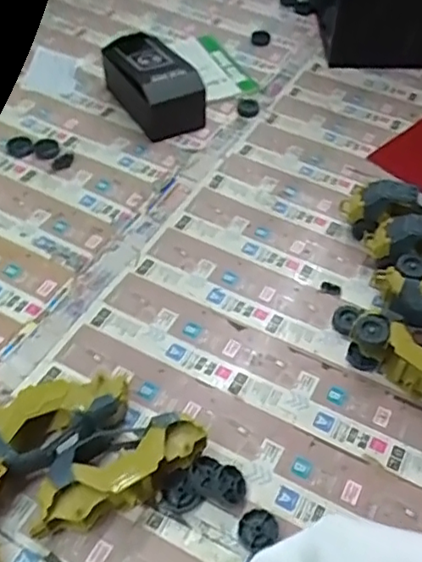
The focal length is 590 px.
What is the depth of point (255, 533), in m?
0.556
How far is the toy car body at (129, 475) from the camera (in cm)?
57.1
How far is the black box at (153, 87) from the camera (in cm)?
93.0
